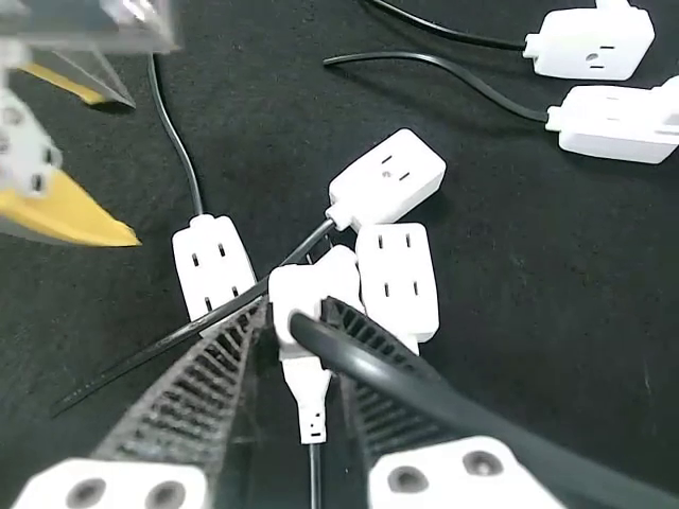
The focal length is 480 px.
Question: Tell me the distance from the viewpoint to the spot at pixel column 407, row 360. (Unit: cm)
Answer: 10.3

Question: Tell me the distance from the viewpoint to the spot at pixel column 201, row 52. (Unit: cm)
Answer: 27.6

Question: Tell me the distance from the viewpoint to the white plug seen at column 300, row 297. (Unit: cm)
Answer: 12.7

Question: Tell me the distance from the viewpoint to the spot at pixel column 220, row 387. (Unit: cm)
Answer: 9.6

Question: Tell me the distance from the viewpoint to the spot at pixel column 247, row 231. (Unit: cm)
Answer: 23.0

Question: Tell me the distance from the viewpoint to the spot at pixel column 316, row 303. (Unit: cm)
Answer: 12.8

